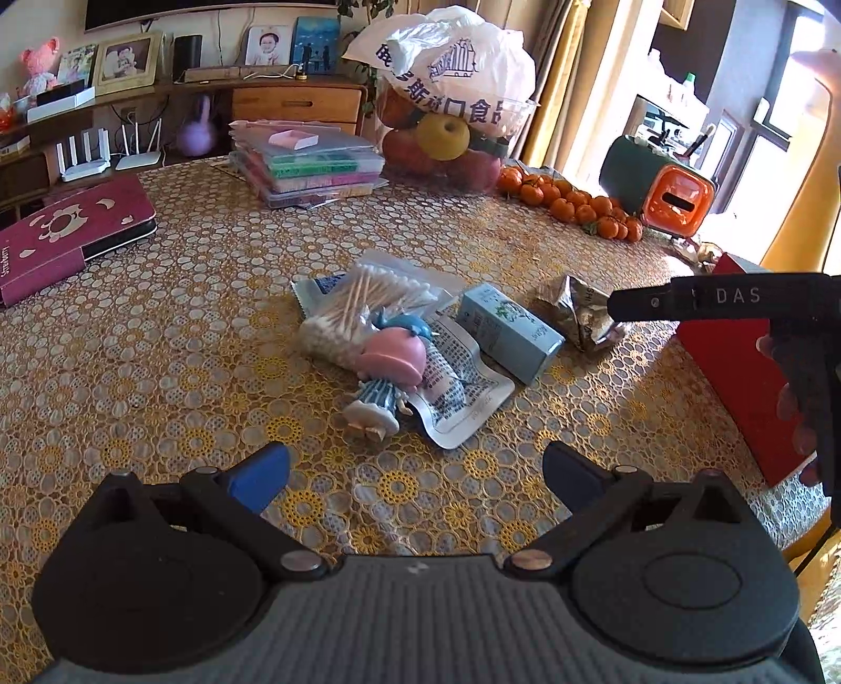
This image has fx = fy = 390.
Which is further off, the printed sachet at (463, 400) or the red box at (736, 390)? Answer: red box
Need the light blue carton at (508, 332)'s length. In mm, please. Just the number. Answer: 73
Which is closer to where the photo was taken from, the silver foil packet at (581, 311) or the light blue carton at (508, 332)? Answer: light blue carton
Ignore everything else; how wide is the light blue carton at (508, 332), in mm? Just the number. Answer: 40
